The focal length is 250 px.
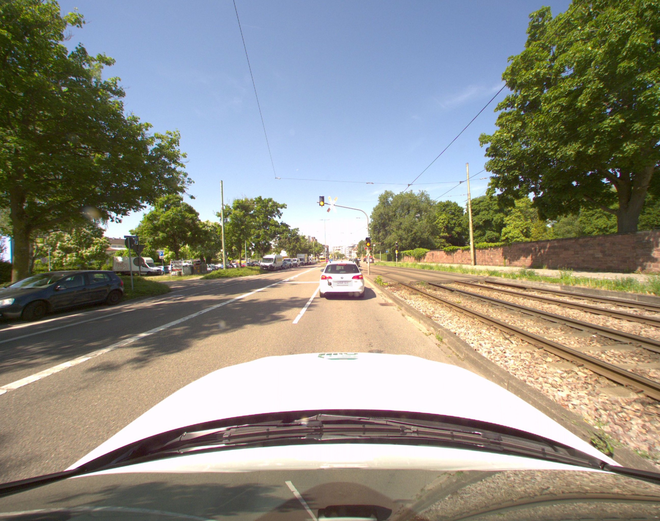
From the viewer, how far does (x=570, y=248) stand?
15557 millimetres

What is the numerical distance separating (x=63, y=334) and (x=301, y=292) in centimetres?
732

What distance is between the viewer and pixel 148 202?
46.8 ft

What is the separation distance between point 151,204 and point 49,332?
10.4 metres

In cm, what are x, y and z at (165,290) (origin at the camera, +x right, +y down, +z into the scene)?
(-965, 180, 1408)

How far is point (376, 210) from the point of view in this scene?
209 feet

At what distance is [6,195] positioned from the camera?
449 inches

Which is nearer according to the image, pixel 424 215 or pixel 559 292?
pixel 559 292

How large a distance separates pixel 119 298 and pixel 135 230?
71.8ft

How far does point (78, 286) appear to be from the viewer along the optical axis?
369 inches

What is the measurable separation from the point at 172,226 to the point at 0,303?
71.9ft

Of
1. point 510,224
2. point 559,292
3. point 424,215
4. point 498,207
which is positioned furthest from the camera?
point 510,224

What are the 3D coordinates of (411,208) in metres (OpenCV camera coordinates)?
(18.09, -11.77, 58.42)

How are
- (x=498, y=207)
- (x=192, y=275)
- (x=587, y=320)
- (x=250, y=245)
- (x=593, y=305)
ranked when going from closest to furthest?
(x=587, y=320) → (x=593, y=305) → (x=498, y=207) → (x=192, y=275) → (x=250, y=245)

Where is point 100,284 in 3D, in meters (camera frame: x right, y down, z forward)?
(-9.37, 1.00, 9.90)

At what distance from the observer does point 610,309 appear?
21.5ft

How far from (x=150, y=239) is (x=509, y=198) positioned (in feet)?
109

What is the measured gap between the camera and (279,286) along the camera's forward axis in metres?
14.0

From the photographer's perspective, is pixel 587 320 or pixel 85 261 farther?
pixel 85 261

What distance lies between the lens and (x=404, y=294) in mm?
10376

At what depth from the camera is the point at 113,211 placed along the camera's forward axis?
11322mm

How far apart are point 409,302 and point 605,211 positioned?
14.7 meters

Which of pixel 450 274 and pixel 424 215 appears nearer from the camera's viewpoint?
pixel 450 274
